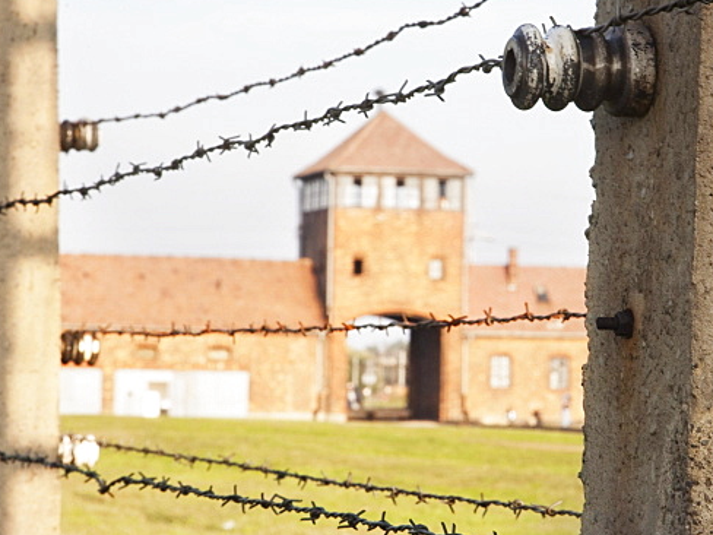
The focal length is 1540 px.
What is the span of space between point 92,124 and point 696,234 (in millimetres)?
2271

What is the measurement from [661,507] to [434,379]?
44495mm

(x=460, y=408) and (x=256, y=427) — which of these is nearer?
(x=256, y=427)

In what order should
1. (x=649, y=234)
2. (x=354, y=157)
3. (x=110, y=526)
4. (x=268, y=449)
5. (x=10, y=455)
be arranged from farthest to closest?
(x=354, y=157), (x=268, y=449), (x=110, y=526), (x=10, y=455), (x=649, y=234)

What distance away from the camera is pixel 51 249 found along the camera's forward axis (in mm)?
3480

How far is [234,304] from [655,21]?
42184 mm

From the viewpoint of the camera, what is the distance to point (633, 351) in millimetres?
1606

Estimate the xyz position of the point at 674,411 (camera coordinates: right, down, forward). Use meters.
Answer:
(0.31, 0.14, 1.48)

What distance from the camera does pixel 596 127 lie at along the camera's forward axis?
171 centimetres

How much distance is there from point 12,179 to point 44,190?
0.24 feet

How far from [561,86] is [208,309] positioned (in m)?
41.8

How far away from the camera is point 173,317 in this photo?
1672 inches

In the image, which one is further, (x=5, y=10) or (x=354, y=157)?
(x=354, y=157)

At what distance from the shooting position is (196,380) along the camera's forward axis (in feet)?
144

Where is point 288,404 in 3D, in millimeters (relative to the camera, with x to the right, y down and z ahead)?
(-1896, 3840, 43672)

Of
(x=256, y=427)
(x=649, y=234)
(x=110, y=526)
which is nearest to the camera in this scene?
(x=649, y=234)

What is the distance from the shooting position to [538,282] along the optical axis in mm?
49407

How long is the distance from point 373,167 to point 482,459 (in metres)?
17.7

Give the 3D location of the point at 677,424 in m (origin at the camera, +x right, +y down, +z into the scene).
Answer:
(0.31, 0.15, 1.47)

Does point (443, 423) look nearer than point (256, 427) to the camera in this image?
No

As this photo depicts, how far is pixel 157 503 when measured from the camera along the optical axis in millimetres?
20471

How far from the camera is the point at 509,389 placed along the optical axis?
45824mm

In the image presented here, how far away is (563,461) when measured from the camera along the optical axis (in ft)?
88.1
